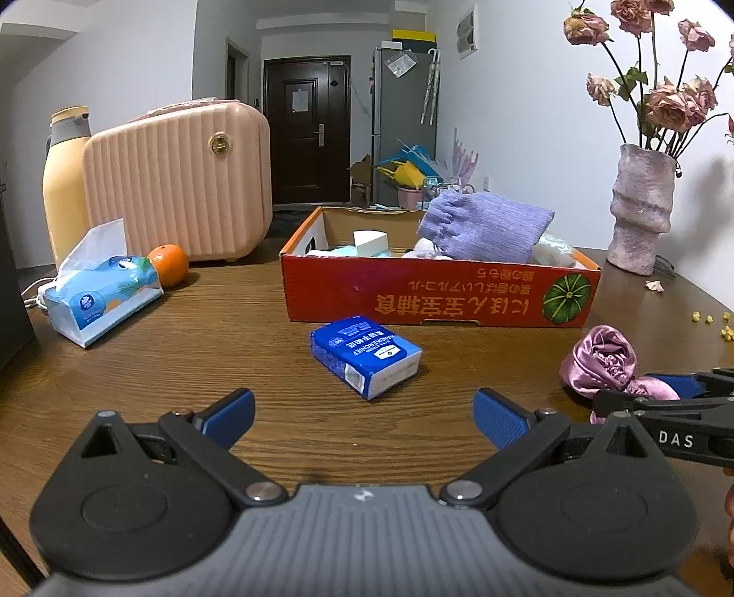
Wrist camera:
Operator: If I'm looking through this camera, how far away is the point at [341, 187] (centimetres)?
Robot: ~457.9 cm
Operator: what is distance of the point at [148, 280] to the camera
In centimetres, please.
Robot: ~34.9 cm
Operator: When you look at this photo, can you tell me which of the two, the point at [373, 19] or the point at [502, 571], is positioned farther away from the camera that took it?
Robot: The point at [373, 19]
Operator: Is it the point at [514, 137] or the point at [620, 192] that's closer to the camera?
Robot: The point at [620, 192]
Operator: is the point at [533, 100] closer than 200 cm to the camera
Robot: Yep
